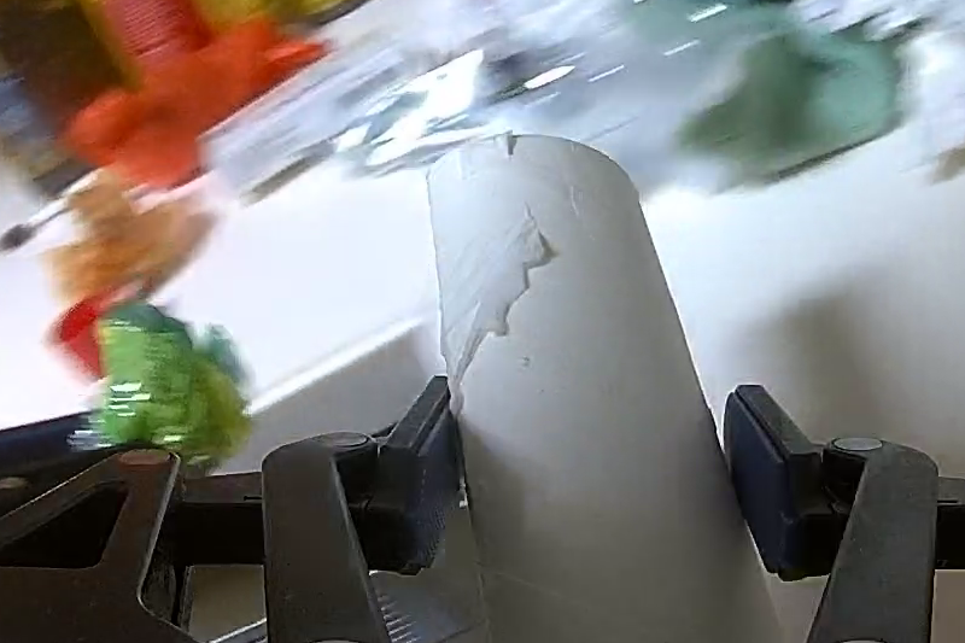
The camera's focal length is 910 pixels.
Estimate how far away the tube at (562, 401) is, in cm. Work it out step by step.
Physical size ~ 3.5 cm
Edge pixels: (459, 418), (698, 380)
Size in pixels = sqrt((698 - 459)**2 + (418 - 380)**2) = 242 px
Distance from the camera = focal length * physical size / size in pixels = 910 * 3.5 / 242 = 13.2 cm
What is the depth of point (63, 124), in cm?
55.7
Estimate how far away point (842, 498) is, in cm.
9.6
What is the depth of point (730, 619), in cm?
10.1
